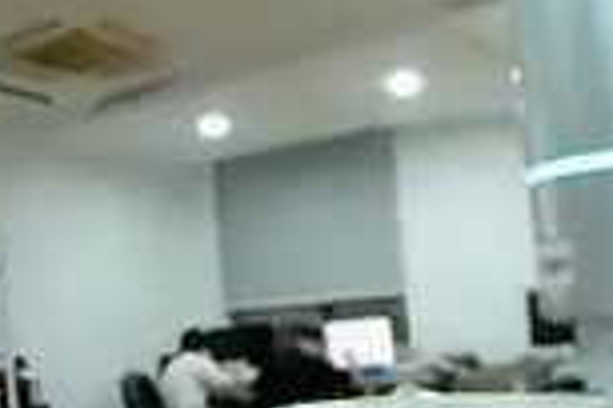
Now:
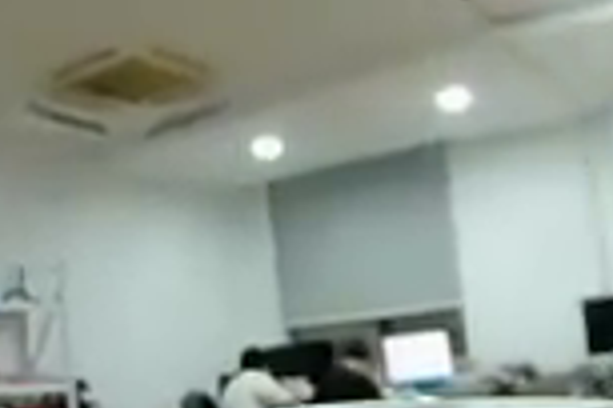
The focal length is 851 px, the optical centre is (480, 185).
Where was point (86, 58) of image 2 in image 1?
[32, 27]
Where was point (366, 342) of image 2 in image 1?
[309, 326]
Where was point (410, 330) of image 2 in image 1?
[352, 315]
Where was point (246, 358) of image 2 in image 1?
[186, 339]
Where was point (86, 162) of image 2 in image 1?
[31, 134]
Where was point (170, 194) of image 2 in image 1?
[114, 169]
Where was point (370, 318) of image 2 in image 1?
[313, 302]
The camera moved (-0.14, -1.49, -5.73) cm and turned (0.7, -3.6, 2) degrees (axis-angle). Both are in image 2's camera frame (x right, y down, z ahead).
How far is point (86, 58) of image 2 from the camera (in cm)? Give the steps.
In image 1: (32, 27)
Lens distortion: too large to triangulate
Depth by eye ≈ 394.7 cm
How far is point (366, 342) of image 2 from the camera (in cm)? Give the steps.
In image 1: (309, 326)
Lens distortion: small
With the camera's turn undone = (309, 326) rotated by (-0.7, 3.6, -2) degrees = (369, 340)
Parallax in x = 369 - 366 = 3 px, too small to triangulate
Depth by eye ≈ 578.1 cm
